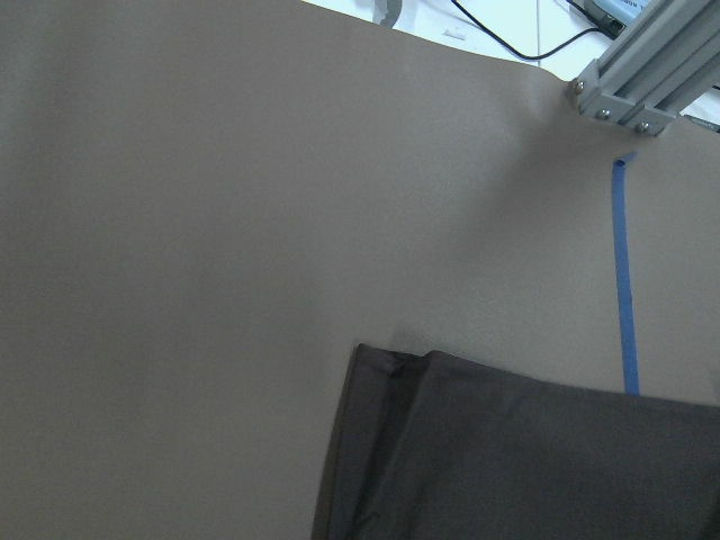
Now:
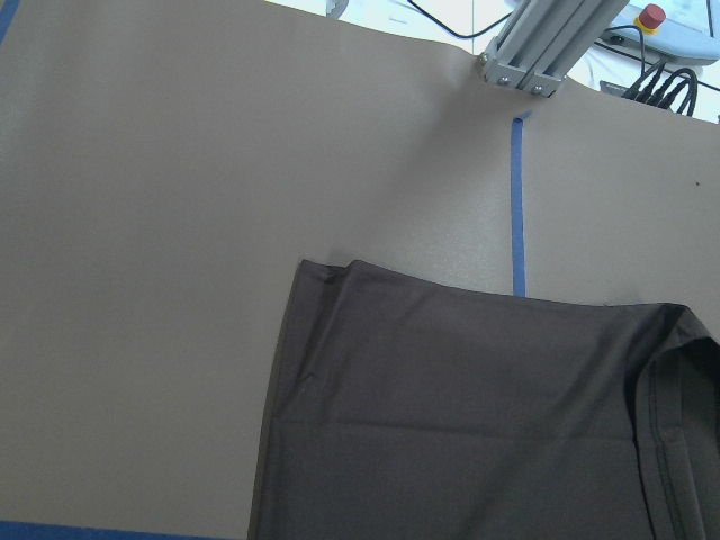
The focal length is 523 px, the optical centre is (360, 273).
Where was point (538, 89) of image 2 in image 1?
[644, 126]
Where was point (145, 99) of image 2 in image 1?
[159, 123]
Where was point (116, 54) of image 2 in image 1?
[124, 64]
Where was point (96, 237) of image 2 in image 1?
[84, 312]
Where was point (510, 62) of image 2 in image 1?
[616, 92]
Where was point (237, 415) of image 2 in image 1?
out of view
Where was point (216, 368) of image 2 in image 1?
[243, 505]
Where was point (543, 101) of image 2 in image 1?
[649, 141]
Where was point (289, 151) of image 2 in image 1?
[342, 196]
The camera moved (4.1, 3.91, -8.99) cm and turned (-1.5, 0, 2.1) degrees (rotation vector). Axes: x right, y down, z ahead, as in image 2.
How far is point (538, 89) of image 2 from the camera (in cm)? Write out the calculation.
In image 1: (644, 126)
Lens distortion: small
Corrected for the turn = (644, 126) rotated by (1.5, 0, -2.1) degrees = (640, 101)
Shift in x = 640 - 538 = 102 px
Pixels from centre = 640 - 360 = 280 px
Depth = (focal length * move right - pixels from centre * move ahead) / shift = (523 * 4.1 - 280 * (-8.99)) / 102 = (2144.3 - (-2517.2)) / 102 = 4661.5 / 102 = 45.7 cm
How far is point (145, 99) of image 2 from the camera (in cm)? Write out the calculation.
In image 1: (159, 123)
Lens distortion: small
Corrected for the turn = (159, 123) rotated by (1.5, 0, -2.1) degrees = (152, 116)
Shift in y = 116 - 99 = 17 px
Pixels from centre = 116 - 273 = -157 px
Depth = (focal length * move down - pixels from centre * move ahead) / shift = (523 * 3.91 - (-157) * (-8.99)) / 17 = (2044.93 - 1411.43) / 17 = 633.5 / 17 = 37.3 cm
